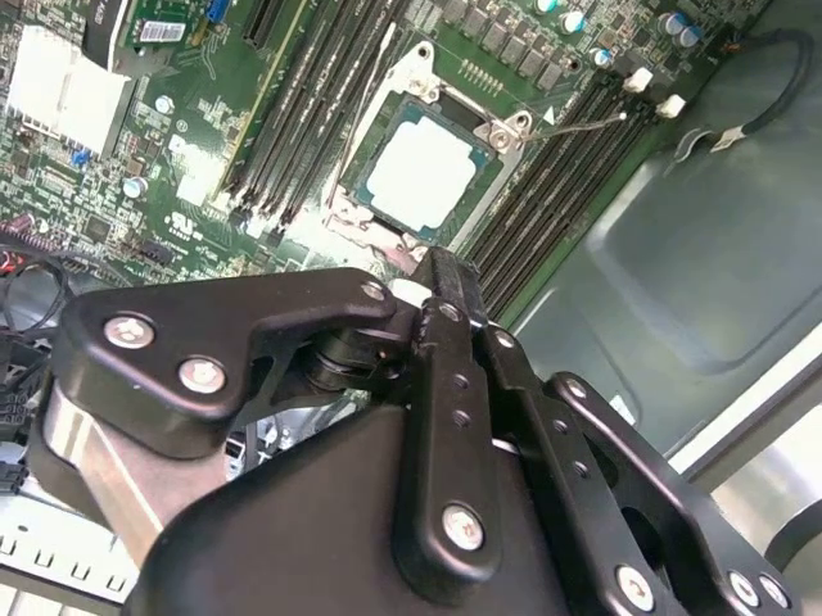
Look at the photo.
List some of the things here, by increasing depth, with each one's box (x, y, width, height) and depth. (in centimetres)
- black cable: [730, 30, 86, 106]; 18.9 cm
- black cable: [4, 353, 45, 41]; 24.7 cm
- green motherboard: [0, 0, 767, 321]; 25.1 cm
- black cable: [243, 422, 15, 50]; 25.7 cm
- black cable: [0, 245, 73, 90]; 26.8 cm
- black cable: [18, 327, 40, 16]; 27.4 cm

